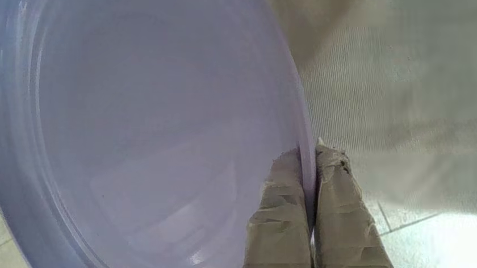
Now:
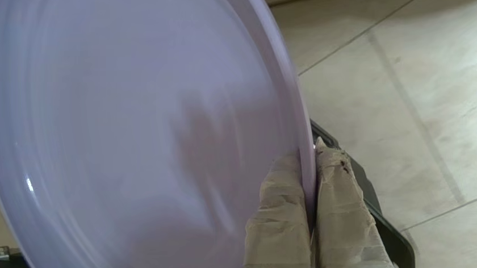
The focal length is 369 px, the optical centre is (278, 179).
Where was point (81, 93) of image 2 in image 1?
out of view
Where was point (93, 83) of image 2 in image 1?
out of view
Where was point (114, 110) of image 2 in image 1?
out of view
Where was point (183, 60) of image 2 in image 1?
out of view
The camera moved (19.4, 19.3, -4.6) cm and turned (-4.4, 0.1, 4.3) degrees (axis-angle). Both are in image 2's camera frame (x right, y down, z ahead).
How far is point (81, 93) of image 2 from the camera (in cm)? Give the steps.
In image 1: out of view, so can't triangulate
Depth ≈ 18.3 cm
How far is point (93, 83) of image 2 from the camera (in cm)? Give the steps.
In image 1: out of view, so can't triangulate
Depth ≈ 17.9 cm
